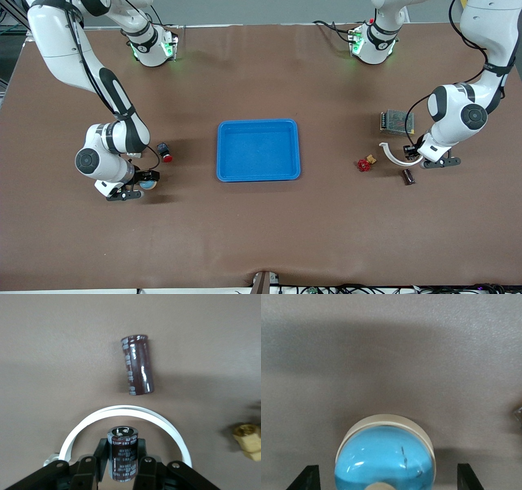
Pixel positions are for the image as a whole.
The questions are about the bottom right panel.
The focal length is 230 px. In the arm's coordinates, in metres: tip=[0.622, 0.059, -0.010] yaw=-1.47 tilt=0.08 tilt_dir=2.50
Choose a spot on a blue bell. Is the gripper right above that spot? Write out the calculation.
Blue bell: pixel (385, 470)
Where the gripper would land: (388, 468)
Offset right in the image ≈ 0.004 m
Offset up in the image ≈ 0.022 m
Image right, in the arm's axes = (cos(yaw), sin(yaw)) = (cos(-1.47), sin(-1.47)) = (0.101, -0.995)
Image up, in the arm's axes = (-sin(yaw), cos(yaw)) = (0.995, 0.101)
Move = offset right · image right + offset up · image up = 0.004 · (0.101, -0.995) + 0.022 · (0.995, 0.101) = (0.022, -0.002) m
New position = tip + move = (0.622, 0.059) + (0.022, -0.002) = (0.644, 0.057) m
Length of the move = √(0.022² + (-0.002)²) = 0.022 m
Lined up (within 0.02 m)? 0.022 ≥ 0.02, so no
